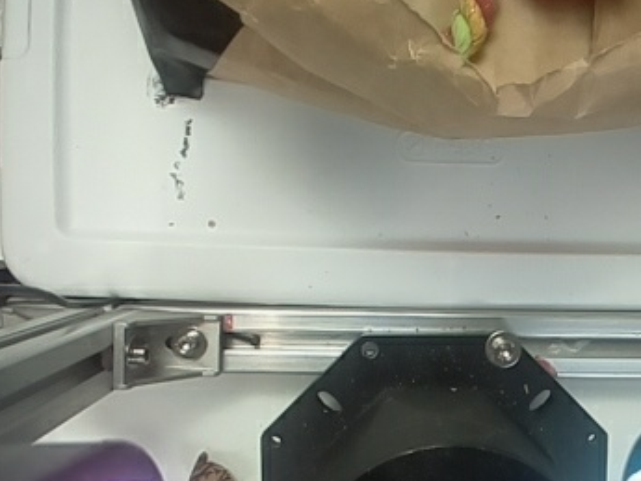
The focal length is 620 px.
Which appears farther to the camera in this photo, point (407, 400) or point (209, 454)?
point (209, 454)

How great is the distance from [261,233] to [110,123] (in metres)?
0.086

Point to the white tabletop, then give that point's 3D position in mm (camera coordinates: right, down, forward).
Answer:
[444, 210], at (56, -14, 275)

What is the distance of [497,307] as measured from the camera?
0.894ft

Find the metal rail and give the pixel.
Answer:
(90,368)

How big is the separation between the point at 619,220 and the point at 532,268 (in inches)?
1.80

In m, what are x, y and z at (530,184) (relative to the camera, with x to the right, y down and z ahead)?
(0.094, -0.026, 0.271)

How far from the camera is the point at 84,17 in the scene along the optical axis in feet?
0.946

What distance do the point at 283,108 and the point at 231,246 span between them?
66mm

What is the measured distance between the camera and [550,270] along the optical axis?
0.269 m

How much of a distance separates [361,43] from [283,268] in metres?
0.143

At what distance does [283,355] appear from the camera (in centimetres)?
28.4

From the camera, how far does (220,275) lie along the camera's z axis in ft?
0.931

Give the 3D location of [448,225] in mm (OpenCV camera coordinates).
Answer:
(58, -7, 275)

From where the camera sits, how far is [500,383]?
0.853 ft

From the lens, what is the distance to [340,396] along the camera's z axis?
0.270 m

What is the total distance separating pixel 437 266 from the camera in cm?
27.4
